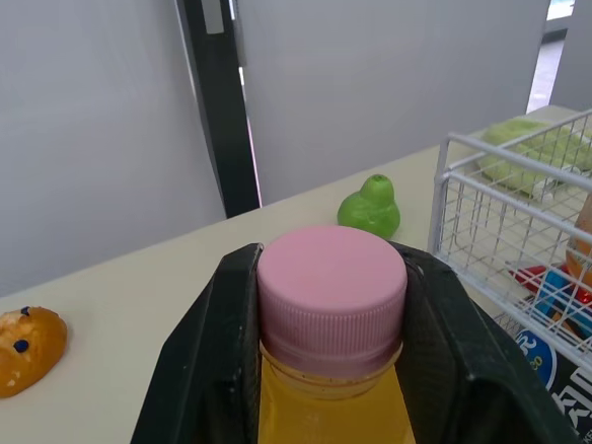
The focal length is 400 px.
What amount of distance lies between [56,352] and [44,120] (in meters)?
0.332

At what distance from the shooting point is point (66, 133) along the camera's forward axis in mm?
559

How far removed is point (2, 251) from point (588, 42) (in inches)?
47.73

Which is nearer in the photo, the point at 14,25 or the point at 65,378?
the point at 65,378

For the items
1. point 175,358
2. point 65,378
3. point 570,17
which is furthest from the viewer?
point 570,17

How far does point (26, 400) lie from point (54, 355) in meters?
0.042

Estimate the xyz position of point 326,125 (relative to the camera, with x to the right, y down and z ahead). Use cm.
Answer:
(6.1, -19.1, 79.1)

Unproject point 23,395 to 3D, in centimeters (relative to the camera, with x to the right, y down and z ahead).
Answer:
(-24.4, 15.6, 35.2)

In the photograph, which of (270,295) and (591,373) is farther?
(591,373)

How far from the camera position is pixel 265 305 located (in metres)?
0.079

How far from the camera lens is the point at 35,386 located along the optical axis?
0.359 metres

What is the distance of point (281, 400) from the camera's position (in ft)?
0.283

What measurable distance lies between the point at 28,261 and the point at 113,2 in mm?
400

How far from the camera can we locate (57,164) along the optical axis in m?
0.569

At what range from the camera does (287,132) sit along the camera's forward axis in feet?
2.464

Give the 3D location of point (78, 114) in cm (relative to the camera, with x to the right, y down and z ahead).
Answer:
(-31.0, -15.4, 55.8)

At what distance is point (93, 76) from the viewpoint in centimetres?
54.9

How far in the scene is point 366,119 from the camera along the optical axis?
836 millimetres

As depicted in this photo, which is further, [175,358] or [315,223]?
[315,223]

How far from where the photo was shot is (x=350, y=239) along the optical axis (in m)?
0.091

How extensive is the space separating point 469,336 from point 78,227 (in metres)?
0.672

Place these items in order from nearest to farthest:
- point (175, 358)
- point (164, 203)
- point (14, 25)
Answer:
point (175, 358) < point (14, 25) < point (164, 203)

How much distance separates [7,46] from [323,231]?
1.905ft
